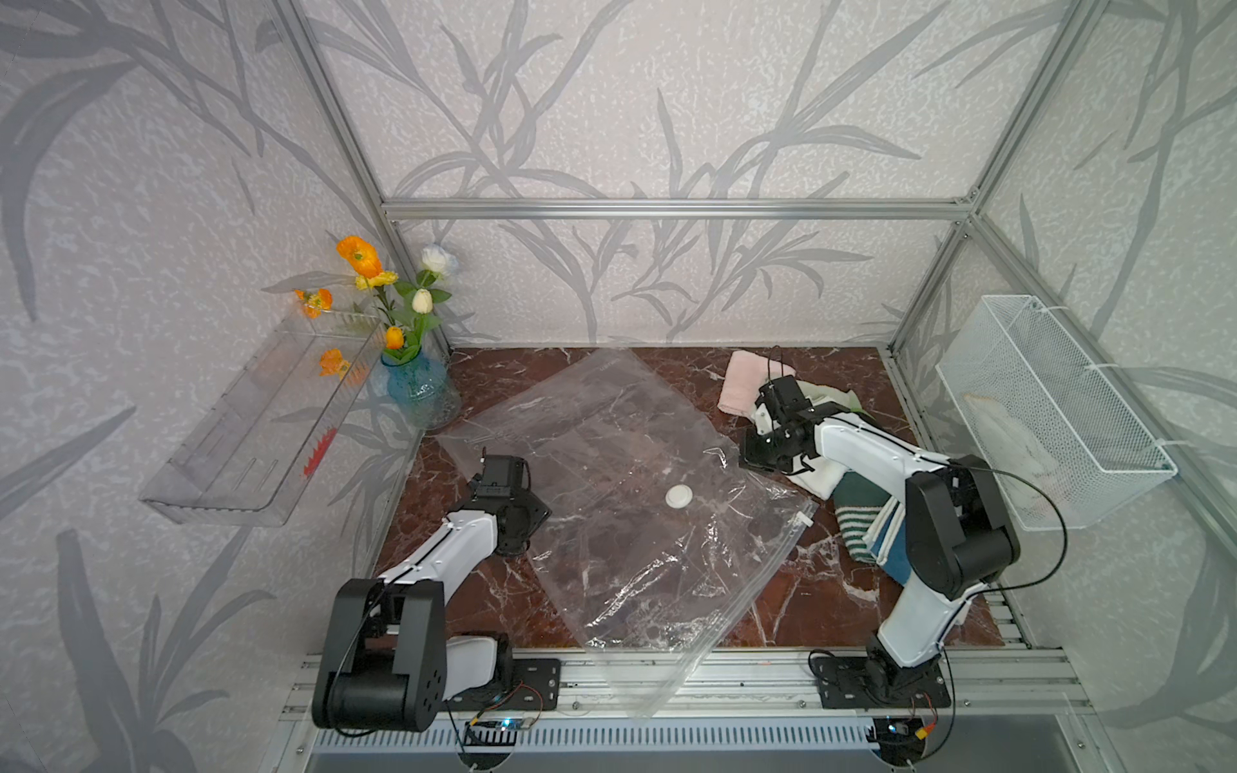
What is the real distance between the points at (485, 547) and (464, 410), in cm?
57.3
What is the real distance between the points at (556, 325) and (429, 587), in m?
0.857
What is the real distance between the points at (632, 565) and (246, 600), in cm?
57.6
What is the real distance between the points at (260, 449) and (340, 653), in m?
0.435
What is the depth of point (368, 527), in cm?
95.4
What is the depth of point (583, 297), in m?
1.162
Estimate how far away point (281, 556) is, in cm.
73.8
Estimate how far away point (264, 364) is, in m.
0.696
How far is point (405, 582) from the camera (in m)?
0.460
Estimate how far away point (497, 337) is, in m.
1.257
